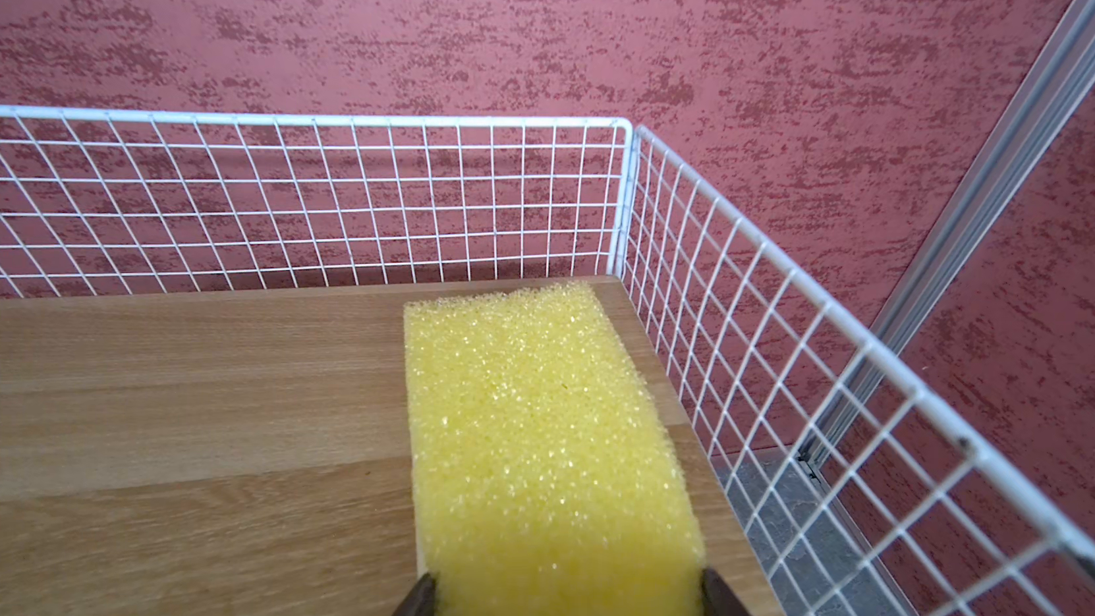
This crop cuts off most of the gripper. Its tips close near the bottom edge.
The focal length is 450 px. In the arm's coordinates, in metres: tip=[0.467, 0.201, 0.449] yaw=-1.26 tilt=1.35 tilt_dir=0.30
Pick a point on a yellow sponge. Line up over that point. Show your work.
Yellow sponge: at (533, 442)
Going straight down, the gripper lands at: (558, 600)
Gap right in the image: about -0.006 m
Gap up in the image: about 0.030 m
Image right, in the arm's axes = (cos(yaw), sin(yaw)) = (cos(-1.26), sin(-1.26)) = (0.306, -0.952)
Image up, in the arm's axes = (-sin(yaw), cos(yaw)) = (0.952, 0.306)
Move = gap right * image right + gap up * image up = -0.006 * (0.306, -0.952) + 0.030 * (0.952, 0.306) = (0.027, 0.015) m
Goal = tip + move = (0.467, 0.201) + (0.027, 0.015) = (0.494, 0.216) m
Distance to move = sqrt(0.027^2 + 0.015^2) = 0.031 m
Lined up before moving (within 0.02 m)? 0.031 >= 0.02, so no
